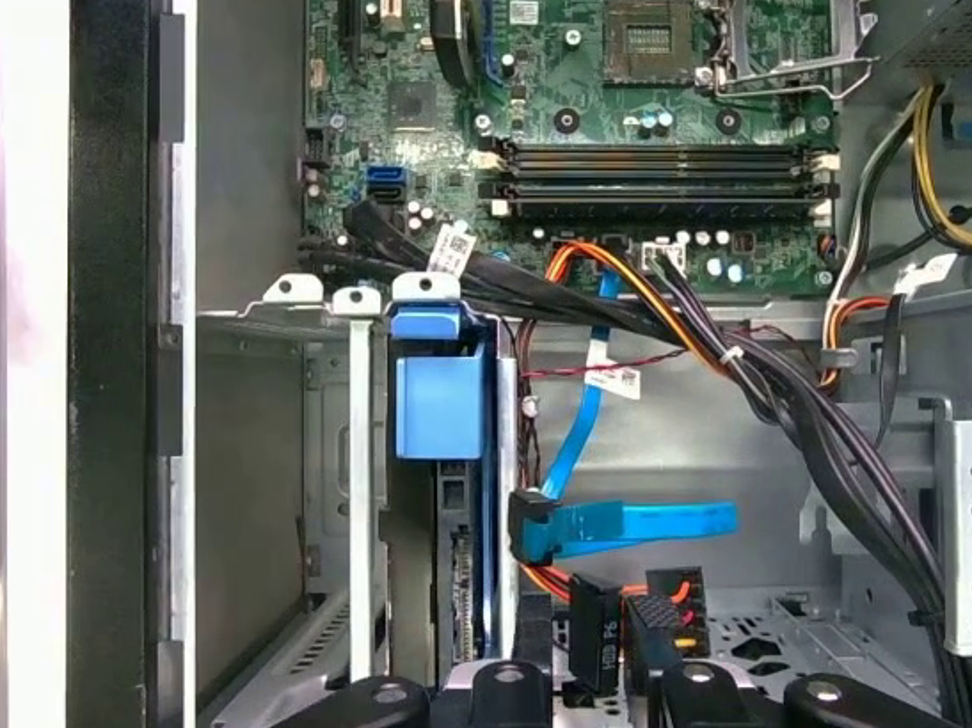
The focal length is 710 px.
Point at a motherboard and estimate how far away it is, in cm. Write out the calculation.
Position in the image: (509, 75)
Endpoints: (306, 110), (834, 110)
Size in pixels = 834 - 306 = 528 px
Real size ~ 24.4 cm
Distance from the camera = focal length * real size / size in pixels = 710 * 24.4 / 528 = 32.8 cm
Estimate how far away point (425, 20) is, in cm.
32.4
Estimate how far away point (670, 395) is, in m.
0.341
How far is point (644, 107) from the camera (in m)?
0.326
